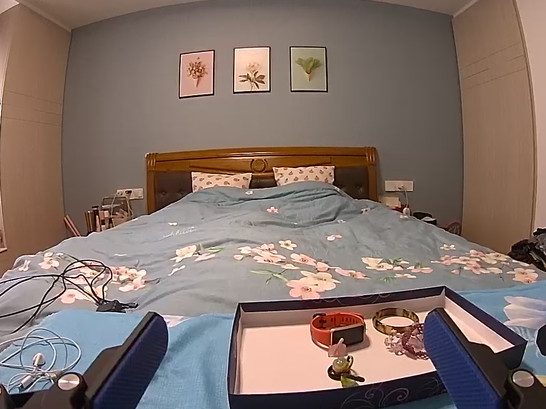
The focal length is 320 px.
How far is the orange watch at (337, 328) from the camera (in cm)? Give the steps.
Actual size ≈ 6.2 cm
Edges: (310, 332), (365, 326)
Size in pixels = √((365 − 310)² + (332 − 326)²) = 55 px
Depth = focal length × actual size ÷ size in pixels = 320 × 6.2 ÷ 55 = 36.1 cm
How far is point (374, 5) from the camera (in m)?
2.263
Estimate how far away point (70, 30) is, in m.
2.054
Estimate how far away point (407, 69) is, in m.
2.372
